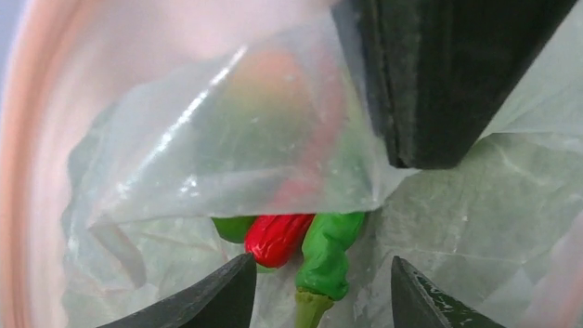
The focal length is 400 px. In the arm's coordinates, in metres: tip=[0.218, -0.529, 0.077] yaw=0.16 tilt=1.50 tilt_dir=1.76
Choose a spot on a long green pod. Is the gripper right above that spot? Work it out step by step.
Long green pod: pixel (333, 231)
Where the gripper would land: (373, 318)
Error right in the picture ≈ -0.005 m
Error up in the picture ≈ 0.028 m
Picture right, in the arm's axes = (cos(yaw), sin(yaw)) = (cos(0.16), sin(0.16)) = (0.987, 0.159)
Picture up, in the arm's axes = (-sin(yaw), cos(yaw)) = (-0.159, 0.987)
Move = error right × picture right + error up × picture up = -0.005 × (0.987, 0.159) + 0.028 × (-0.159, 0.987) = (-0.009, 0.027) m
Goal = tip + move = (0.218, -0.529) + (-0.009, 0.027) = (0.209, -0.502) m
Length of the move = √((-0.009)² + 0.027²) = 0.028 m
Lined up (within 0.02 m)? 0.028 ≥ 0.02, so no
